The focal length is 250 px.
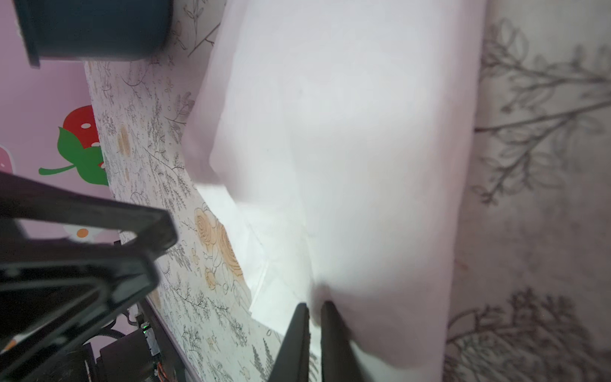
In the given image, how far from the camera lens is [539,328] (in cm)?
5.4

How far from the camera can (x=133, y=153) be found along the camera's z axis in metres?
0.31

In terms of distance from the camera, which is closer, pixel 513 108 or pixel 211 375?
pixel 513 108

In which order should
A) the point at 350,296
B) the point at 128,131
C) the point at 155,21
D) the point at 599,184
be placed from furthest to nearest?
the point at 128,131
the point at 155,21
the point at 350,296
the point at 599,184

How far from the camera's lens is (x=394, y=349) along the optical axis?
8.4 cm

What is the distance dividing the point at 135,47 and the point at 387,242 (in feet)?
0.59

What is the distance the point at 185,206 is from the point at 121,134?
8.23 inches

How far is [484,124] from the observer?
5.3 cm

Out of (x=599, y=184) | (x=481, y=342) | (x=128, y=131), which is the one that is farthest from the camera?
(x=128, y=131)

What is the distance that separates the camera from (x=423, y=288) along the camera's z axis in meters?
0.07

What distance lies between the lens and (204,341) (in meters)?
0.24

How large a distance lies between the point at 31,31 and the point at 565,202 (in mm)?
204

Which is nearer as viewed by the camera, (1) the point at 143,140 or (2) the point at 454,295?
(2) the point at 454,295

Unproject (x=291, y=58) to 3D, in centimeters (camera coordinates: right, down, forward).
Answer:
(-0.4, -3.8, 7.5)

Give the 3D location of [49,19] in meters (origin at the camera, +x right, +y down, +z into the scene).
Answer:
(-0.120, -0.075, 0.118)

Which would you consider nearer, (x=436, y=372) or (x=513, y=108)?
(x=513, y=108)

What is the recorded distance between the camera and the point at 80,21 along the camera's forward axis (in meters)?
0.12

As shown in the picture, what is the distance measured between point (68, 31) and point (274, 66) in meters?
0.12

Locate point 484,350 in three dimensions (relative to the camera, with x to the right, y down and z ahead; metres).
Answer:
(0.045, 0.038, 0.064)

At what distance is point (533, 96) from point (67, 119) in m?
0.70

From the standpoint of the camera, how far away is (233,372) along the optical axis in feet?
0.67

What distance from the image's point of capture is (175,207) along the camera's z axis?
0.23 meters

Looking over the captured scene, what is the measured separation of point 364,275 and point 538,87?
0.07 meters
